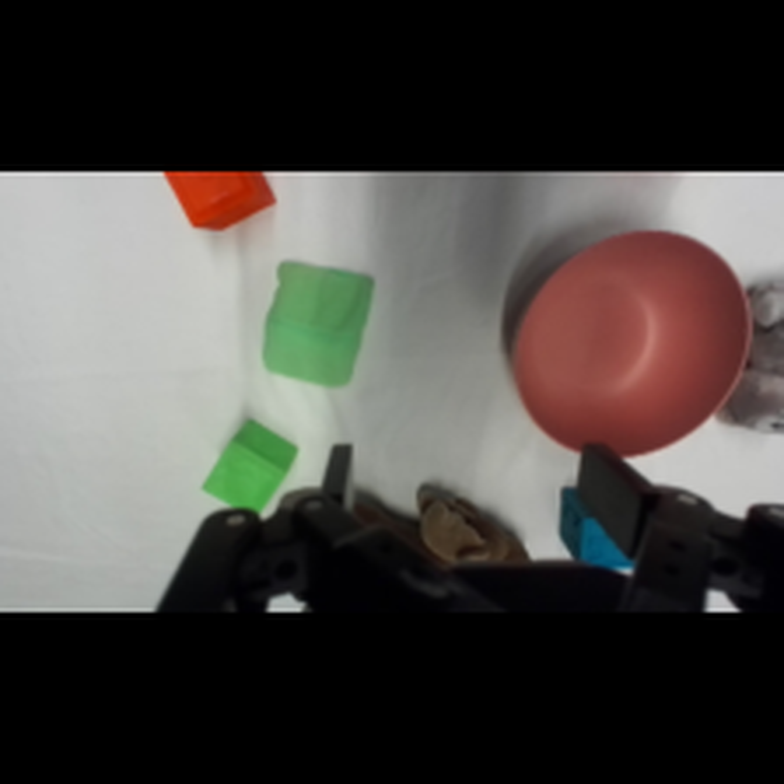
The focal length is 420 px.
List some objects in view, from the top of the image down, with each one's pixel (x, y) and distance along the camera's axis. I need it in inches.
- red block: [215, 201]; 11.8 in
- bright green cube: [316, 323]; 13.4 in
- red bowl: [635, 341]; 14.7 in
- bright green cube: [253, 467]; 14.3 in
- blue block: [579, 530]; 15.1 in

